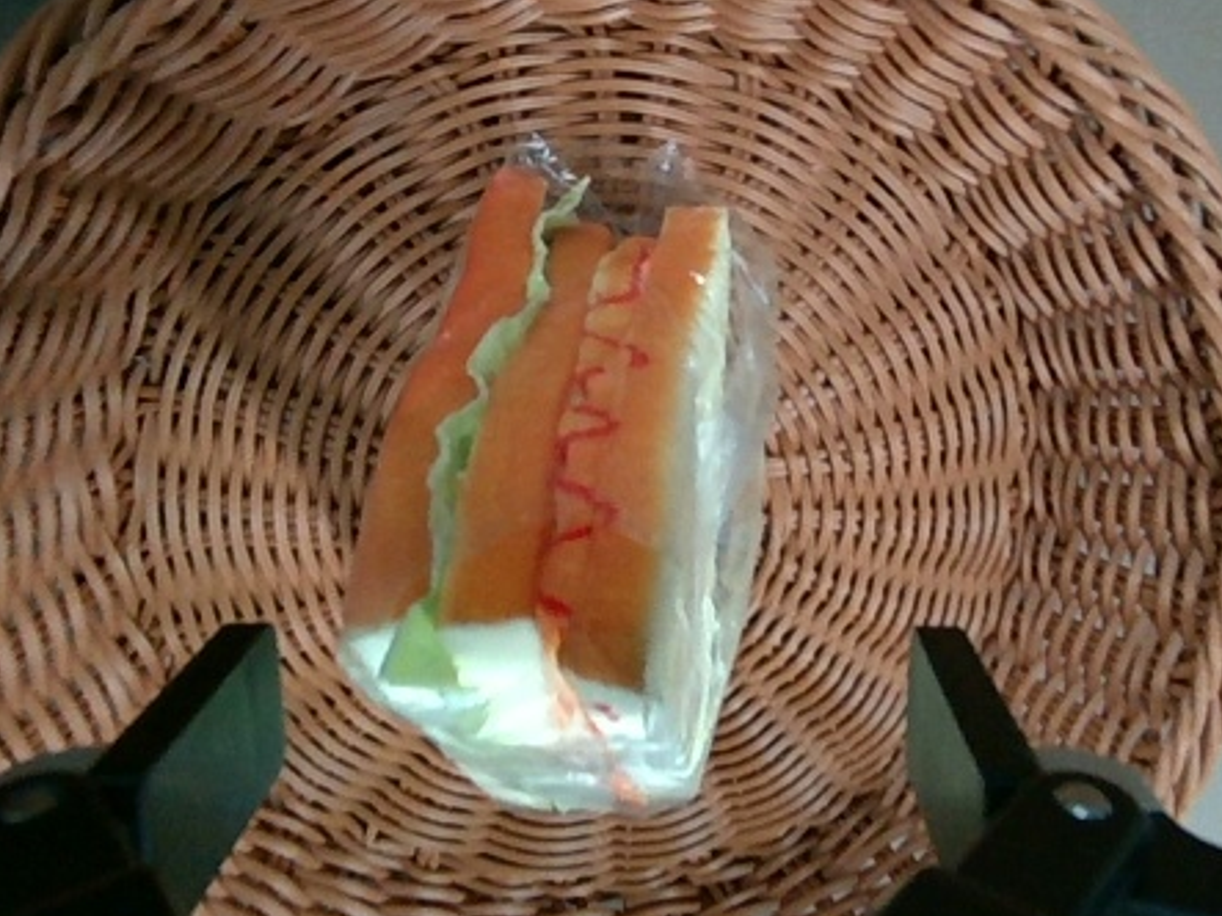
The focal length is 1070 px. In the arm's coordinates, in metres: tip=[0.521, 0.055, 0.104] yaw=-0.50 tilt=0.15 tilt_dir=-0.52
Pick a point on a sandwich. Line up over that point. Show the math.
Sandwich: pixel (566, 484)
Spot straight below the gripper: (603, 646)
Offset right in the image ≈ -0.005 m
Offset up in the image ≈ 0.028 m
Image right, in the arm's axes = (cos(yaw), sin(yaw)) = (cos(-0.50), sin(-0.50)) = (0.878, -0.479)
Image up, in the arm's axes = (-sin(yaw), cos(yaw)) = (0.479, 0.878)
Move = offset right × image right + offset up × image up = -0.005 × (0.878, -0.479) + 0.028 × (0.479, 0.878) = (0.009, 0.027) m
Target = tip + move = (0.521, 0.055) + (0.009, 0.027) = (0.530, 0.082) m
Distance to move = √(0.009² + 0.027²) = 0.028 m
Already lined up (within 0.02 m)? 0.028 ≥ 0.02, so no
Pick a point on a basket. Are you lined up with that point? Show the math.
Basket: pixel (1038, 321)
Spot straight below the gripper: (603, 646)
Offset right in the image ≈ 0.112 m
Offset up in the image ≈ 0.030 m
Image right, in the arm's axes = (cos(yaw), sin(yaw)) = (cos(-0.50), sin(-0.50)) = (0.878, -0.479)
Image up, in the arm's axes = (-sin(yaw), cos(yaw)) = (0.479, 0.878)
Move = offset right × image right + offset up × image up = 0.112 × (0.878, -0.479) + 0.030 × (0.479, 0.878) = (0.113, -0.027) m
Target = tip + move = (0.521, 0.055) + (0.113, -0.027) = (0.634, 0.028) m
Distance to move = √(0.113² + (-0.027)²) = 0.116 m
Lined up (within 0.02 m)? 0.116 ≥ 0.02, so no
